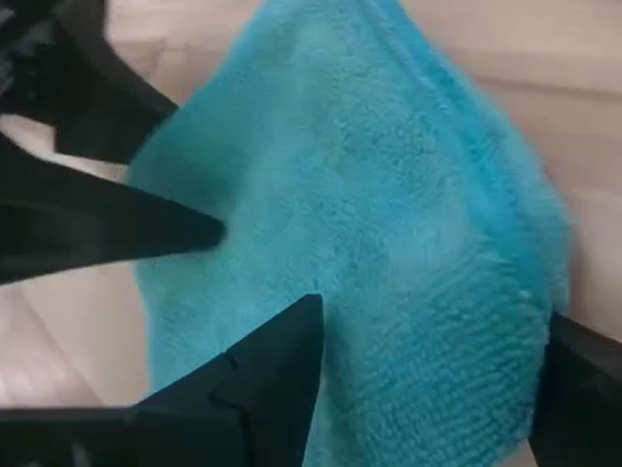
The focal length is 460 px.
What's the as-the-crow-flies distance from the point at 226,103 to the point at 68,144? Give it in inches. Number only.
3
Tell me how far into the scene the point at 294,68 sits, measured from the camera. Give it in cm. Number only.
14
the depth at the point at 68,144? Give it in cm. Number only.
18
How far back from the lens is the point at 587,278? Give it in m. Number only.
0.09
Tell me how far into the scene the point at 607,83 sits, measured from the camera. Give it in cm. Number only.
9
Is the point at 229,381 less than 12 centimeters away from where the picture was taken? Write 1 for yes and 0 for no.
1
